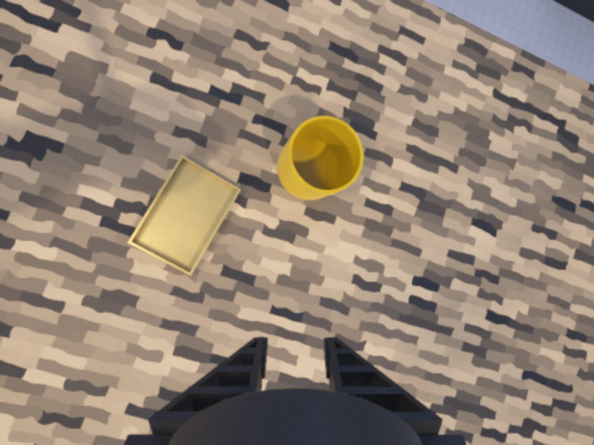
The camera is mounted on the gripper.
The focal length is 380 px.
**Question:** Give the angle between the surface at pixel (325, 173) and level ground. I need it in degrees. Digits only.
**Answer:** 0

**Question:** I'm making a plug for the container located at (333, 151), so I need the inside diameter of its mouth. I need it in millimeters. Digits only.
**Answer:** 62

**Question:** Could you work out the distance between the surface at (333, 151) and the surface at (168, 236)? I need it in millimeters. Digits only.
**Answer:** 183

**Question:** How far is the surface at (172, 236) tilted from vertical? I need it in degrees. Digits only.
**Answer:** 90

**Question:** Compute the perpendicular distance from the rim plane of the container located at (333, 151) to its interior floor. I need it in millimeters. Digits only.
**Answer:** 60

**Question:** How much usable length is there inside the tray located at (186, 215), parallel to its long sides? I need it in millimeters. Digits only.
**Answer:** 89

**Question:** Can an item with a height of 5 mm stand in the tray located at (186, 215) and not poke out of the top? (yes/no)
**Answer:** Yes

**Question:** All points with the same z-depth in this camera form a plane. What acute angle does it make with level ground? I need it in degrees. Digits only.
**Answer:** 12

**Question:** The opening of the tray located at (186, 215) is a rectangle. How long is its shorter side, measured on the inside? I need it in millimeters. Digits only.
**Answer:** 58

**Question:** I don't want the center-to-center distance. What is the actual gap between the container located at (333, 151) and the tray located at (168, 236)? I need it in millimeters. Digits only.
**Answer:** 41

